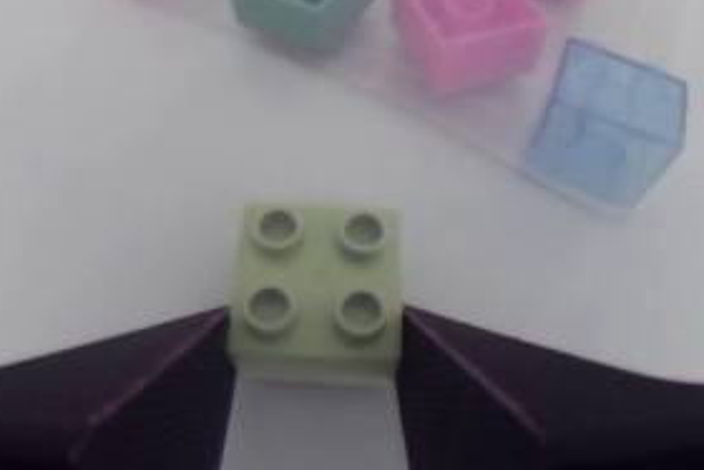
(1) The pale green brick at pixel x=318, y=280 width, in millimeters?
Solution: About 30 millimeters.
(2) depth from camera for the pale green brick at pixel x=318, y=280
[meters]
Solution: About 0.102 meters.
